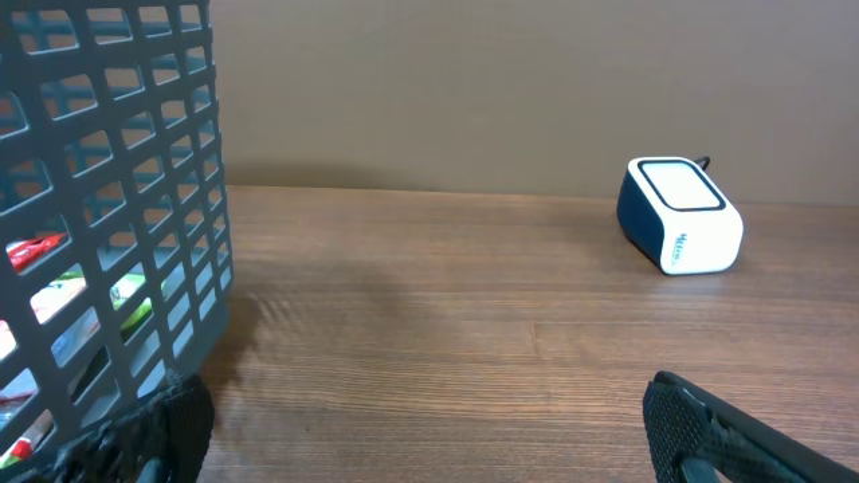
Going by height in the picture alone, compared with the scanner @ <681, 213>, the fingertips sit lower.
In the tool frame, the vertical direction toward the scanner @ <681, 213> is down.
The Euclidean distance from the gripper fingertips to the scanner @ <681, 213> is 43.0cm.
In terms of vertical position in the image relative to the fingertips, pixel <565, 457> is further down.
